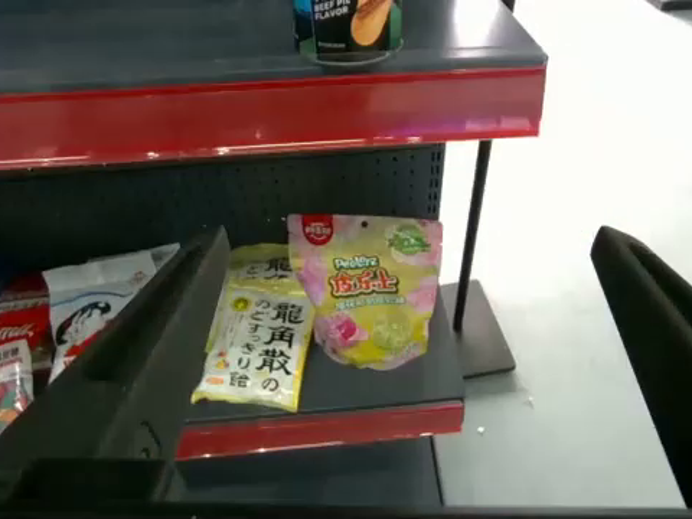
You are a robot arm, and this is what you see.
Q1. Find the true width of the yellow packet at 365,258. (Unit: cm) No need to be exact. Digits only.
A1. 15

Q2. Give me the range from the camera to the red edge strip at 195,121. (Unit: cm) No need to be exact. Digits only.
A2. 26

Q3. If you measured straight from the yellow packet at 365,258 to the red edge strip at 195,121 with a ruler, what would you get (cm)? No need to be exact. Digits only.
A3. 29

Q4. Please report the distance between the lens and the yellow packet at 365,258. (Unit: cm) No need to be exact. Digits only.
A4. 53

